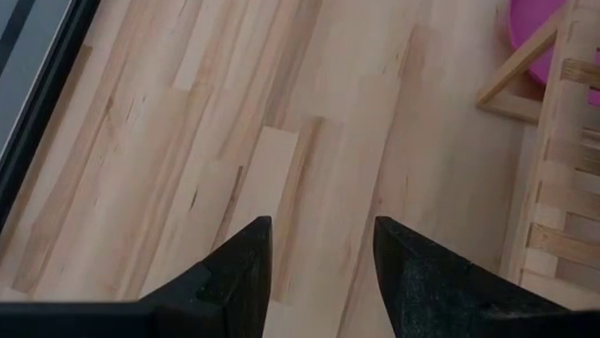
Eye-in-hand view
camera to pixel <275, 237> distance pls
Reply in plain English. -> Approximately 38.5 cm.
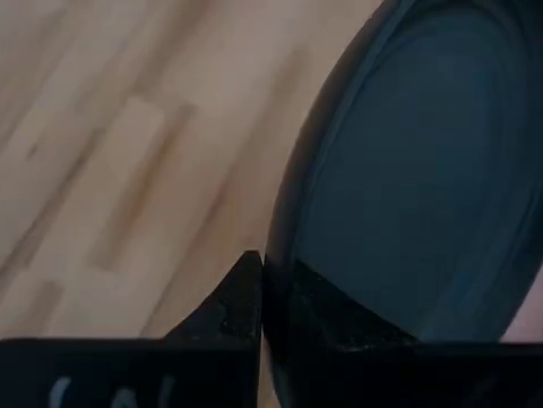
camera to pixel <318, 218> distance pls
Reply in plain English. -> Approximately 12.0 cm.
